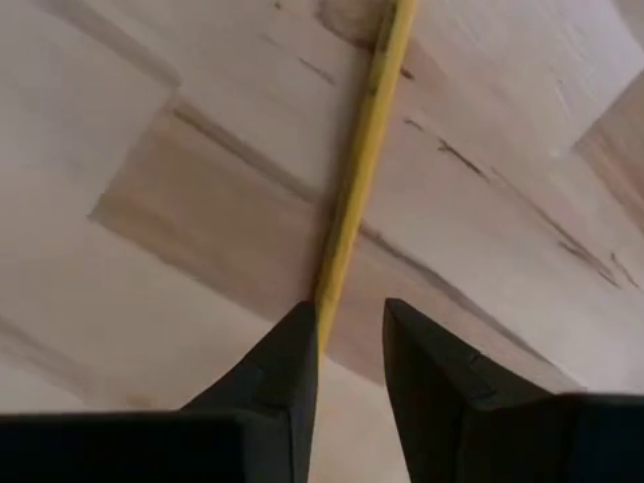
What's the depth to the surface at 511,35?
Close to 12.0 cm.

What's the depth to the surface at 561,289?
Close to 15.7 cm.

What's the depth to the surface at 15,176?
Close to 10.5 cm.

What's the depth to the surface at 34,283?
Close to 11.6 cm.

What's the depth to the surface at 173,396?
Close to 13.9 cm.

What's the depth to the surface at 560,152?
Close to 13.6 cm.

